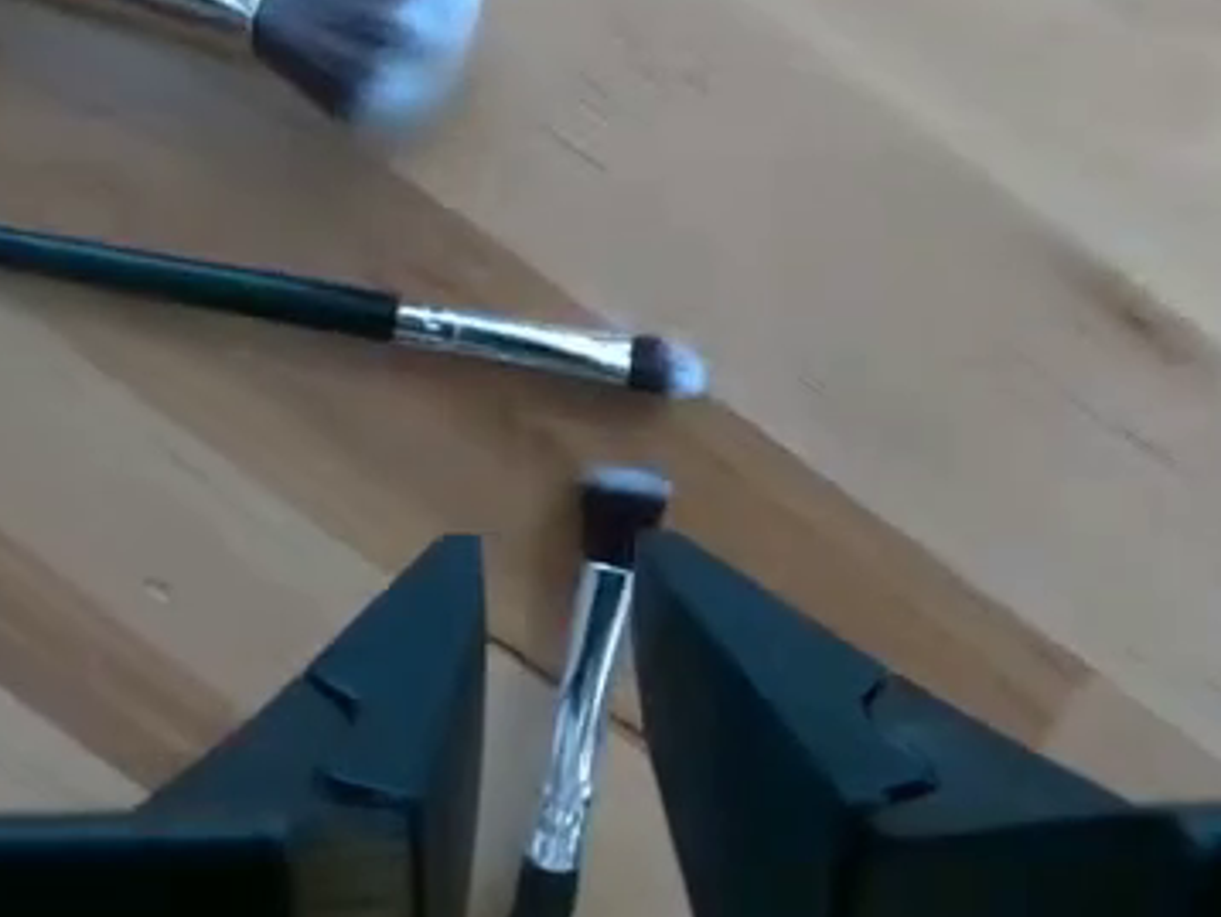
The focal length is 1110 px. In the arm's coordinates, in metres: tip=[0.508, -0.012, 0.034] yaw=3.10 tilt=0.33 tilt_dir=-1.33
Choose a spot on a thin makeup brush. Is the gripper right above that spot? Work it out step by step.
Thin makeup brush: pixel (636, 363)
Where the gripper would land: (570, 518)
Gap right in the image: about 0.007 m
Gap up in the image: about 0.019 m
Image right, in the arm's axes = (cos(yaw), sin(yaw)) = (cos(3.10), sin(3.10)) = (-0.999, 0.042)
Image up, in the arm's axes = (-sin(yaw), cos(yaw)) = (-0.042, -0.999)
Move = gap right * image right + gap up * image up = 0.007 * (-0.999, 0.042) + 0.019 * (-0.042, -0.999) = (-0.008, -0.019) m
Target = tip + move = (0.508, -0.012) + (-0.008, -0.019) = (0.500, -0.031) m
Length of the move = sqrt((-0.008)^2 + (-0.019)^2) = 0.021 m
Lined up (within 0.02 m)? 0.021 >= 0.02, so no
